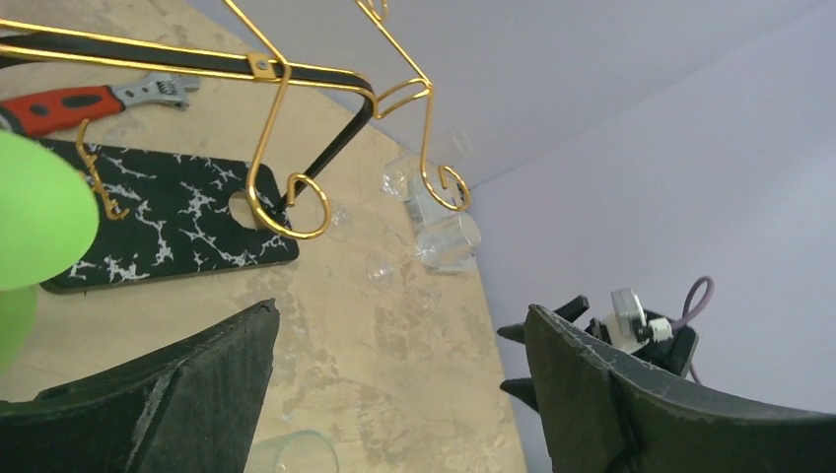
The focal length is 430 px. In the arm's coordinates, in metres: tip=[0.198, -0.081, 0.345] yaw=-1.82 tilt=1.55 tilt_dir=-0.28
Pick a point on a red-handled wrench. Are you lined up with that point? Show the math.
Red-handled wrench: at (38, 113)
Spot straight below the gripper: (62, 457)
Error right in the picture ≈ -0.145 m
Error up in the picture ≈ 0.252 m
Picture right, in the arm's axes = (cos(yaw), sin(yaw)) = (cos(-1.82), sin(-1.82)) = (-0.247, -0.969)
Picture up, in the arm's axes = (-sin(yaw), cos(yaw)) = (0.969, -0.247)
Move = error right × picture right + error up × picture up = -0.145 × (-0.247, -0.969) + 0.252 × (0.969, -0.247) = (0.280, 0.078) m
New position = tip + move = (0.198, -0.081) + (0.280, 0.078) = (0.478, -0.003) m
Distance to move = √(0.280² + 0.078²) = 0.291 m
Lined up (within 0.02 m)? 0.291 ≥ 0.02, so no
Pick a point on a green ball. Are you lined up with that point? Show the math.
Green ball: at (47, 199)
Spot straight below the gripper: (62, 457)
Error right in the picture ≈ -0.098 m
Error up in the picture ≈ 0.054 m
Picture right, in the arm's axes = (cos(yaw), sin(yaw)) = (cos(-1.82), sin(-1.82)) = (-0.247, -0.969)
Picture up, in the arm's axes = (-sin(yaw), cos(yaw)) = (0.969, -0.247)
Move = error right × picture right + error up × picture up = -0.098 × (-0.247, -0.969) + 0.054 × (0.969, -0.247) = (0.077, 0.082) m
New position = tip + move = (0.198, -0.081) + (0.077, 0.082) = (0.275, 0.001) m
Distance to move = √(0.077² + 0.082²) = 0.112 m
Lined up (within 0.02 m)? 0.112 ≥ 0.02, so no
